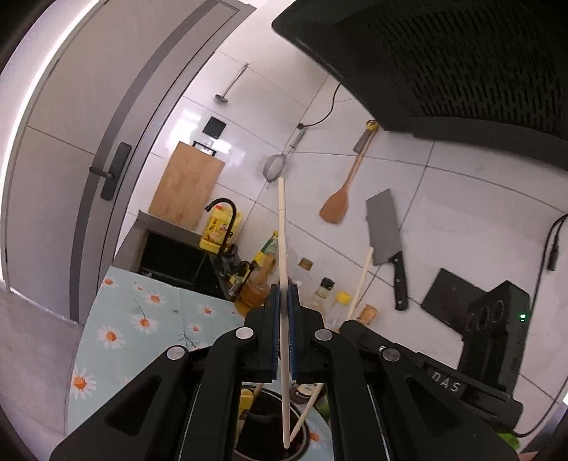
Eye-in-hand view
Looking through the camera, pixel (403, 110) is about 42.9 centimetres away.
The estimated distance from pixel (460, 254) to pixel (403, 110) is 37.4 centimetres.
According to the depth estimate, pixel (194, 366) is 6.6 centimetres from the camera.
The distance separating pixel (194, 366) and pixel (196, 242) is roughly 102.8 centimetres.
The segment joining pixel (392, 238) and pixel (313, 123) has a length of 71.1 centimetres.
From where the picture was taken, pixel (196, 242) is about 101.2 centimetres away.
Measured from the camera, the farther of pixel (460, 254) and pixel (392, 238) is pixel (392, 238).
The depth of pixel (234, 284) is 75.4 centimetres.
